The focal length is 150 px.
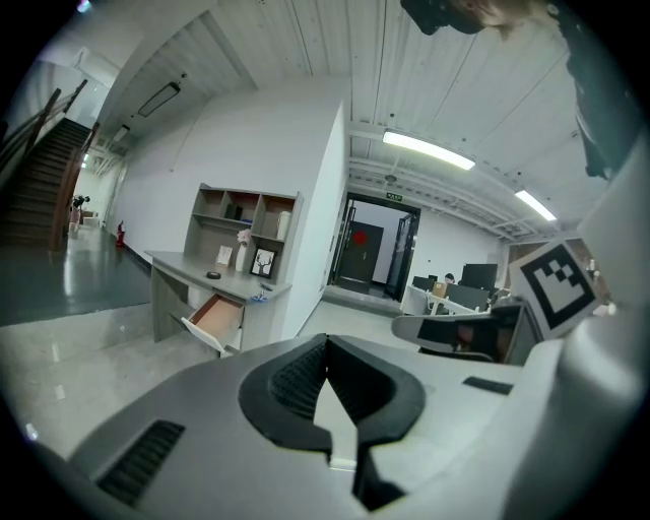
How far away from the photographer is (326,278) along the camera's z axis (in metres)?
3.335

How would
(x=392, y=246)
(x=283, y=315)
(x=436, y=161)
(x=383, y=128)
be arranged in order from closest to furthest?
(x=283, y=315), (x=383, y=128), (x=436, y=161), (x=392, y=246)

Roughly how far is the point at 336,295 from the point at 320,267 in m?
1.567

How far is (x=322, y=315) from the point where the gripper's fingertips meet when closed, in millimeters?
2500

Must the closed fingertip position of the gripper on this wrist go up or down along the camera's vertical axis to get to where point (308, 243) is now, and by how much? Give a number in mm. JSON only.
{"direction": "up", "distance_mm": 176}

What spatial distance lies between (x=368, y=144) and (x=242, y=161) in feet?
6.633

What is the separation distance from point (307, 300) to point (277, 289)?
0.920 meters

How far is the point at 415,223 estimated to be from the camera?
132.18 inches

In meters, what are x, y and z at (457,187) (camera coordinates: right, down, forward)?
(2.553, -1.356, 2.187)

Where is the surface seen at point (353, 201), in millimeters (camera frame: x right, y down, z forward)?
(835, -1530, 3902)

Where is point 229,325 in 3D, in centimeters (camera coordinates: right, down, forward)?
(-39.6, 28.3, 56.0)

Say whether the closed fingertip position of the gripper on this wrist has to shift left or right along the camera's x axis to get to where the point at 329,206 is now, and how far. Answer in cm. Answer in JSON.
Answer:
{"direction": "right", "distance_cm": 7.0}

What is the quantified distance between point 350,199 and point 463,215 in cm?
283.8

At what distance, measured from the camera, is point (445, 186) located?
2.254m

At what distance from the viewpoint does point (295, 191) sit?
1.035m

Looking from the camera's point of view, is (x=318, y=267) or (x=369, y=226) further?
(x=369, y=226)

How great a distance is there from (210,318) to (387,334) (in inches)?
94.77

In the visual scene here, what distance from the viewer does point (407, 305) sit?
3.219 m

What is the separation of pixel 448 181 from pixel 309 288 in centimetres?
312.9

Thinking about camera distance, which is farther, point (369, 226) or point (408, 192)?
point (369, 226)

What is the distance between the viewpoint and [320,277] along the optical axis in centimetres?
228.9

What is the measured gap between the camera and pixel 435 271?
3.257 meters

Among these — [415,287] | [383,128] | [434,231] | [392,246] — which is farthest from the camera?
[392,246]

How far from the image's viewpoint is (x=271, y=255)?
103.4 centimetres

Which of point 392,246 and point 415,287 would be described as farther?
point 392,246

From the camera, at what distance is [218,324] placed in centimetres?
58.5

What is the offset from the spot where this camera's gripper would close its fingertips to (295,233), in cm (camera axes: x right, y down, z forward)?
(-19.2, -22.5, 89.3)
